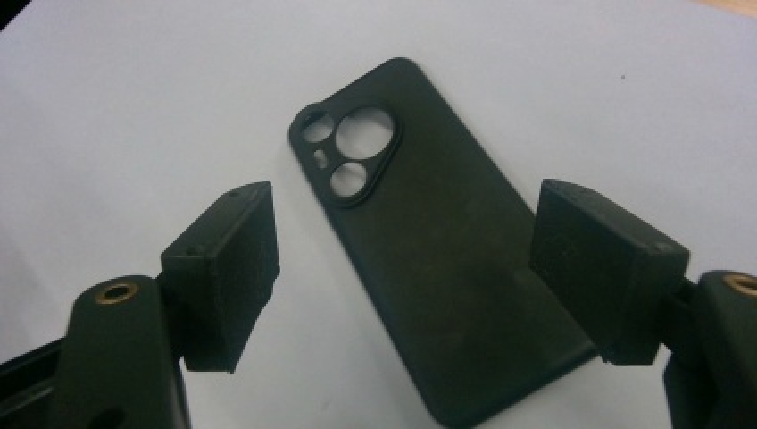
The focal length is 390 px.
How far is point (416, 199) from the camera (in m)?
0.174
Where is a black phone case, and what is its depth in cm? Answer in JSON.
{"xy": [438, 260], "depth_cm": 16.3}
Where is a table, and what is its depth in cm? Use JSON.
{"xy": [134, 99], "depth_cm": 25.6}
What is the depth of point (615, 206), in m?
0.086
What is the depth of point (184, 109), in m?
0.242
